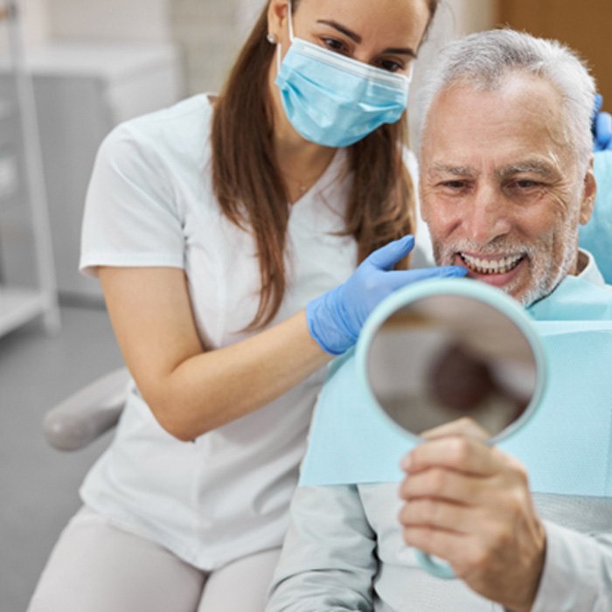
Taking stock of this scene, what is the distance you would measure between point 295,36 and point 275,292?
40 cm

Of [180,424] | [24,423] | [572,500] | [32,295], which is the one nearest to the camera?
[572,500]

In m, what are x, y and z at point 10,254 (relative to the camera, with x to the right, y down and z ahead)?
(-1.18, -0.21, 4.02)

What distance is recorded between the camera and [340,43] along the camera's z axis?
1531 mm

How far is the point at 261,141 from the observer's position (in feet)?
5.37

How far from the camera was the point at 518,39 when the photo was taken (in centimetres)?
132

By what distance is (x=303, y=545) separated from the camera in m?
1.36

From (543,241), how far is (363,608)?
0.54m

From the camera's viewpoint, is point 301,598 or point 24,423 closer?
point 301,598

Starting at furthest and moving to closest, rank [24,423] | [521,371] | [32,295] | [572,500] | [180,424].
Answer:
1. [32,295]
2. [24,423]
3. [180,424]
4. [572,500]
5. [521,371]

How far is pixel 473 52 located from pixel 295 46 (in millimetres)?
332

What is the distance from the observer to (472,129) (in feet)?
4.16

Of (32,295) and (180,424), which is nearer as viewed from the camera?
(180,424)

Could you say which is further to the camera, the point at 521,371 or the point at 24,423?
the point at 24,423

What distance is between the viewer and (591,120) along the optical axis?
137 cm

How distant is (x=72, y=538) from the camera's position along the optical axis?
166cm

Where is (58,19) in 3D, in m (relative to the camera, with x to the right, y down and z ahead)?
(-1.10, -1.27, 4.45)

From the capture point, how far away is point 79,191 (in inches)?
154

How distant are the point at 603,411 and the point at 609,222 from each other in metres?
0.48

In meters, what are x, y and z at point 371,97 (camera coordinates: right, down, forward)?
(0.10, -0.32, 1.56)

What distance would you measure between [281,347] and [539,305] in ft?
1.20

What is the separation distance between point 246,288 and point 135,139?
11.6 inches

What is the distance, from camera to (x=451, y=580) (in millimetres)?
1262
